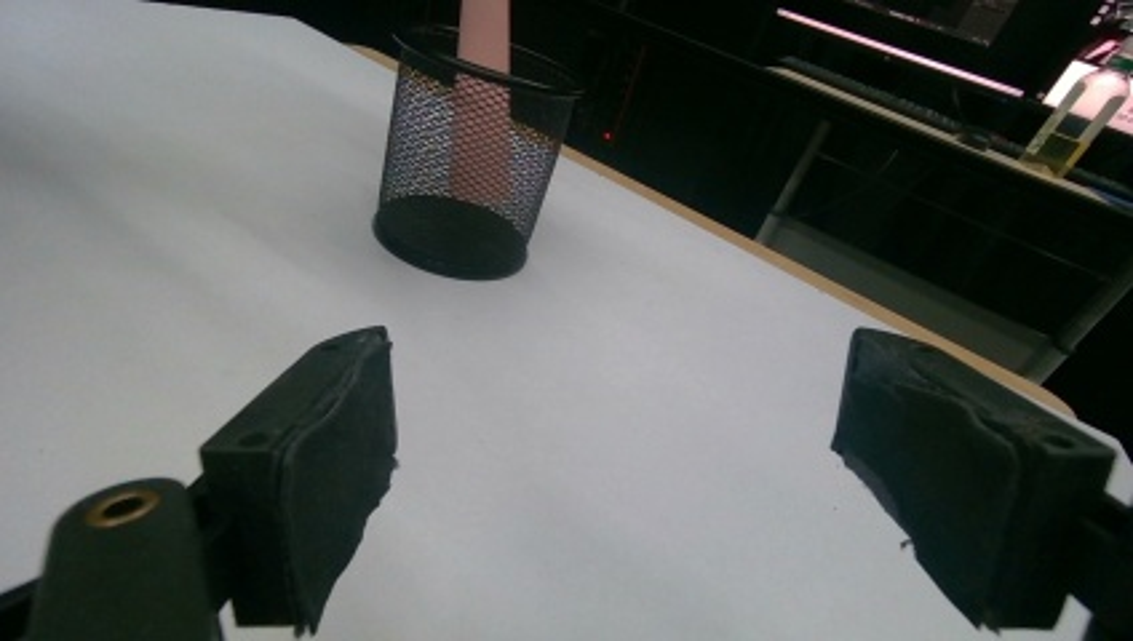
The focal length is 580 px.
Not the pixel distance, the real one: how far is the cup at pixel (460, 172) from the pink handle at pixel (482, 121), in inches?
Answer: My estimate is 1.0 inches.
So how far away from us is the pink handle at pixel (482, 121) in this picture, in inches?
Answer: Roughly 9.7 inches.
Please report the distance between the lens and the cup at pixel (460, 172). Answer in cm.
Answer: Estimated at 25.9 centimeters.
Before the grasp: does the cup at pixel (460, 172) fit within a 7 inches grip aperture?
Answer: Yes.
